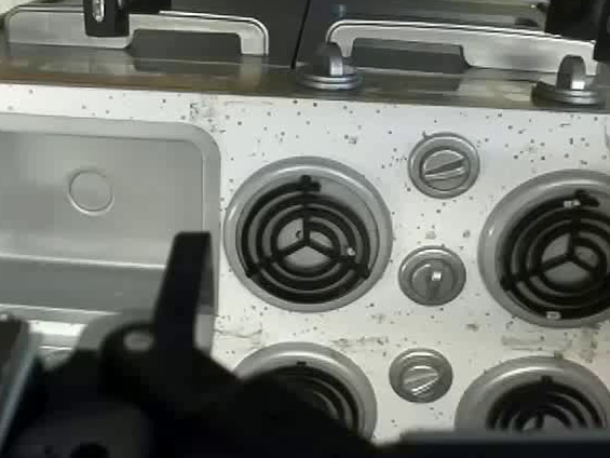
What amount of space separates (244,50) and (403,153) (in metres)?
0.192

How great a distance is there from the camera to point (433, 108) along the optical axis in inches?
22.81

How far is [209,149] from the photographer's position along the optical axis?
1.985 feet

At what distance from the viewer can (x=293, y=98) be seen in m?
0.584

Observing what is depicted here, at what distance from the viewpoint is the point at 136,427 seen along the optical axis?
110 mm

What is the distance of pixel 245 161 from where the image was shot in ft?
1.994

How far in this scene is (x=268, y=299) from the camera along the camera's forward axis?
645 millimetres

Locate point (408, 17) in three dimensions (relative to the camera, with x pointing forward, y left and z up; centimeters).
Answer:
(70.9, -9.4, 19.2)

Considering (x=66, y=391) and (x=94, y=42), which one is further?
(x=94, y=42)

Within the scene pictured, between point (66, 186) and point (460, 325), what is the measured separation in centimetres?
35.9

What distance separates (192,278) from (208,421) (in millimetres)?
47

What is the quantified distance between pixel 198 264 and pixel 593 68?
0.590m

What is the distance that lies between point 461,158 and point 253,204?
163 millimetres

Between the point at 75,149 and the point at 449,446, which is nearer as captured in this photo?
the point at 449,446

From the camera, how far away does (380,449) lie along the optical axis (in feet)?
0.284

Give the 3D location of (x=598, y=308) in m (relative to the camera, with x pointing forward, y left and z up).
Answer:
(0.627, -0.229, -0.061)

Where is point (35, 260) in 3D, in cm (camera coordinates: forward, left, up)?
(72.7, 24.7, -2.9)

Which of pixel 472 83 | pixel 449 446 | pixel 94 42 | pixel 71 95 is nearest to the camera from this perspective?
pixel 449 446

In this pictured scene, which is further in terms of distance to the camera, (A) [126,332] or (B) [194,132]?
(B) [194,132]

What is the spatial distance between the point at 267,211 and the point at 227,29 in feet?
0.620

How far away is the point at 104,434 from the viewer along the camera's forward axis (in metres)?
0.113

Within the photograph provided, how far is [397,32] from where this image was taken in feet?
2.248

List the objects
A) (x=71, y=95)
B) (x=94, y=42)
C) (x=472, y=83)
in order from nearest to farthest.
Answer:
(x=71, y=95) → (x=472, y=83) → (x=94, y=42)
